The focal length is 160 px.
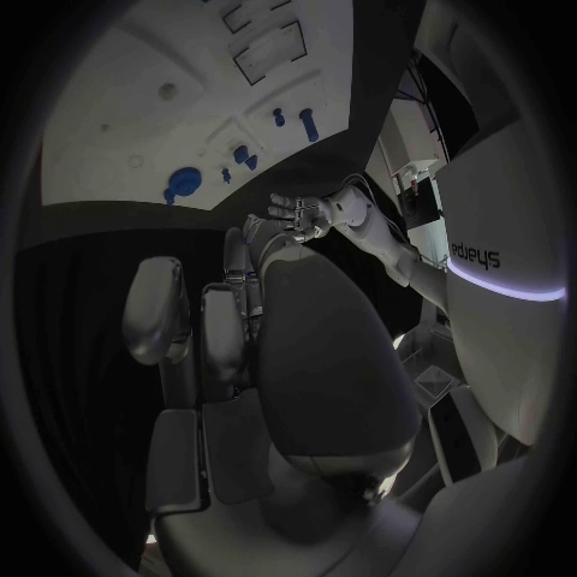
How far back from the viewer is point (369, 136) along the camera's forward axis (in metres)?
0.300

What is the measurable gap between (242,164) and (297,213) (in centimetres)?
15.7

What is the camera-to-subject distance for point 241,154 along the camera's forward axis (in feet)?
0.739

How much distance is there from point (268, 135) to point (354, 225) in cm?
30.1

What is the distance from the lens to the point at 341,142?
312mm

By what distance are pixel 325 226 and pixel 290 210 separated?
87 mm

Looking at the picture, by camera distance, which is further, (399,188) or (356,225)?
(399,188)

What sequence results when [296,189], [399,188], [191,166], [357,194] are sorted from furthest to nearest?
[399,188], [296,189], [357,194], [191,166]

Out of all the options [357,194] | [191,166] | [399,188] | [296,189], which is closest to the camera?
[191,166]

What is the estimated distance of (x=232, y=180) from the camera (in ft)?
1.042

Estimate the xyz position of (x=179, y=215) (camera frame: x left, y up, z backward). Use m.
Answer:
(0.269, 0.149, -0.350)

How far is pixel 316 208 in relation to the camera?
0.368m

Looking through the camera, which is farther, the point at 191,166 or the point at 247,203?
the point at 247,203

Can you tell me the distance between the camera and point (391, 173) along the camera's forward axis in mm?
1230

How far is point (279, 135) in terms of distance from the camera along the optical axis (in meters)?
0.233

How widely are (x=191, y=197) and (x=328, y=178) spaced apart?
44.1cm

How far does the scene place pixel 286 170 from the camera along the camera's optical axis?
0.371 m

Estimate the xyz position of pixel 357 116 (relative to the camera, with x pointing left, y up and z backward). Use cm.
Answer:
(-14.1, 26.8, -22.7)

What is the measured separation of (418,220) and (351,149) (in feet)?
5.145

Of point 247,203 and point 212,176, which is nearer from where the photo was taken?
point 212,176

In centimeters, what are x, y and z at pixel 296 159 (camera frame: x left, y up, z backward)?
(-2.8, 24.4, -33.6)

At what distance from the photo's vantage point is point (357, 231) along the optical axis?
434 millimetres

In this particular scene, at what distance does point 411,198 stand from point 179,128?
1927mm
